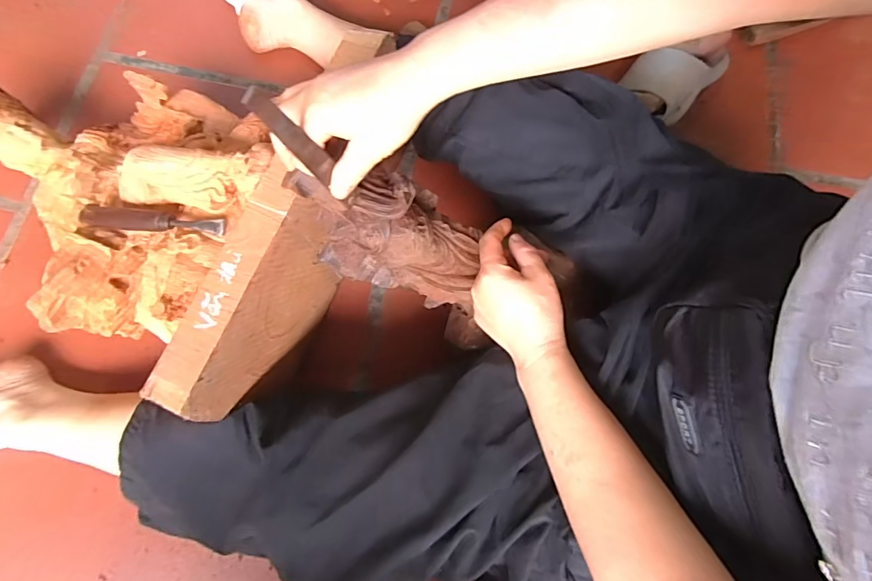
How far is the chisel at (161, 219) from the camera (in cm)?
48.4
